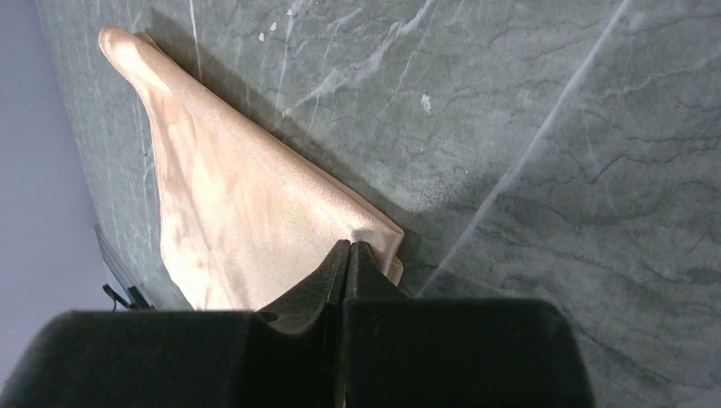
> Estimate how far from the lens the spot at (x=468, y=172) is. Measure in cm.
Estimated at 11.1 cm.
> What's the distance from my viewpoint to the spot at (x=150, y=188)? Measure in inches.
Estimated at 14.0 in.
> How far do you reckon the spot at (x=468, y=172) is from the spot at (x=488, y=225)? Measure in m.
Just about 0.017 m.
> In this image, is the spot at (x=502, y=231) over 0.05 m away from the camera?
yep
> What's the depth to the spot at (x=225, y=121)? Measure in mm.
I'd say 194 mm.
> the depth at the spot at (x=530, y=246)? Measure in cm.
Maybe 10.4 cm.
